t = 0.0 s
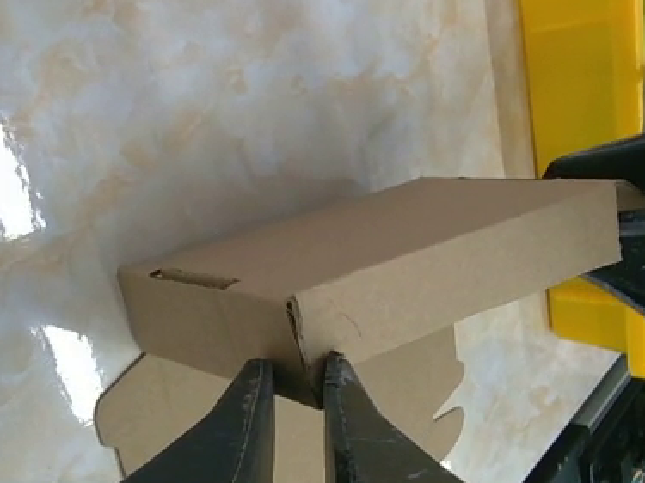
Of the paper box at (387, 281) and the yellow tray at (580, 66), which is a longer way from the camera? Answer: yellow tray
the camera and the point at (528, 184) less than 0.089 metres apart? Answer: nope
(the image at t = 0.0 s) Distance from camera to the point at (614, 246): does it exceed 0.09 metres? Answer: yep
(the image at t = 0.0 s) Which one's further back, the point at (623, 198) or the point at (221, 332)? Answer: point at (623, 198)
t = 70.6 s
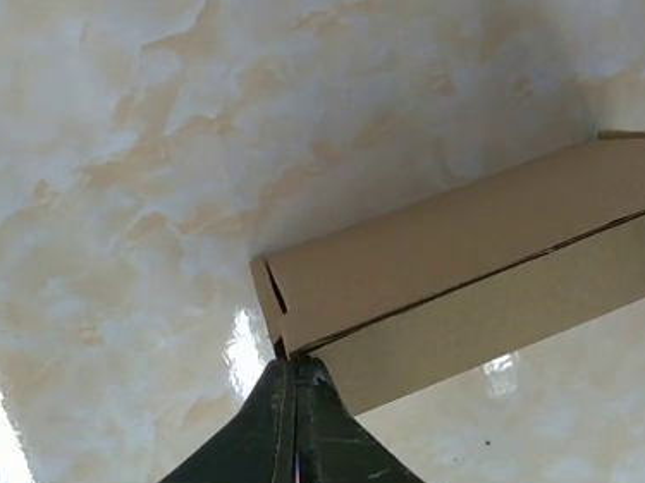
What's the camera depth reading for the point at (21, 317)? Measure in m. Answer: 0.224
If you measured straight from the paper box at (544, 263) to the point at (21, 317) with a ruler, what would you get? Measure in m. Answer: 0.169
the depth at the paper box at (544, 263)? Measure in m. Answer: 0.155
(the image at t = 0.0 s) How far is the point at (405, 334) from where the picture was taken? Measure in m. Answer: 0.157
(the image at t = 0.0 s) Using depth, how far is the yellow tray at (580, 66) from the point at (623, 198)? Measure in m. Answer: 0.138
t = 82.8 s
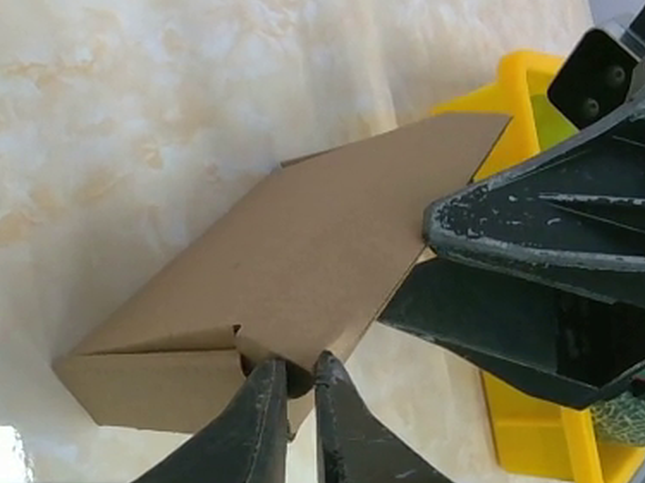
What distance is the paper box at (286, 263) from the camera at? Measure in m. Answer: 0.186
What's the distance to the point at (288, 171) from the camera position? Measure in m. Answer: 0.275
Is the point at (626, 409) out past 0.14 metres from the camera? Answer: yep
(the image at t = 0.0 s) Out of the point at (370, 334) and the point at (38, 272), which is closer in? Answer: point at (370, 334)
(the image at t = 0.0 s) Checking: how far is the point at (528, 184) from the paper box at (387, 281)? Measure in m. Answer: 0.088
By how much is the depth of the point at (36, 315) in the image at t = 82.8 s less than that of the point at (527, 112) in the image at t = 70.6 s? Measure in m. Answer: 0.043
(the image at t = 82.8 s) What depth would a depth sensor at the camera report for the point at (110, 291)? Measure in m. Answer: 0.219
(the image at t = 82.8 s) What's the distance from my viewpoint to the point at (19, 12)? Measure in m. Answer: 0.211
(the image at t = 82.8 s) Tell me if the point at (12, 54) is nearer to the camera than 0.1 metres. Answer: nope
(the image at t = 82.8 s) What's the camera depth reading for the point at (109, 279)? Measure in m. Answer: 0.219
